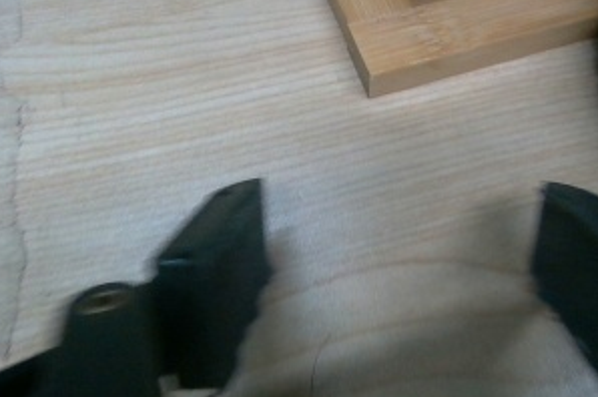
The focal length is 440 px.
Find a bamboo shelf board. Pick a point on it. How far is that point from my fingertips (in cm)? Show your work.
Where the fingertips would meet: at (398, 227), depth ≈ 11.4 cm
Bamboo shelf board: at (442, 17), depth ≈ 12.6 cm
Forward = object depth - fingertip depth = 12.6 - 11.4 = 1.2 cm
Right of the fingertips ≈ 1.4 cm
Down from the fingertips ≈ -6.0 cm
Straight-line distance = sqrt(forward^2 + right^2 + down^2) = sqrt(1.2^2 + 1.4^2 + (-6.0)^2) = 6.3 cm
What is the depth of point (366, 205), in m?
0.11
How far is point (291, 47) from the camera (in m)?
0.13
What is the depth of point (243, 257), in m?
0.08
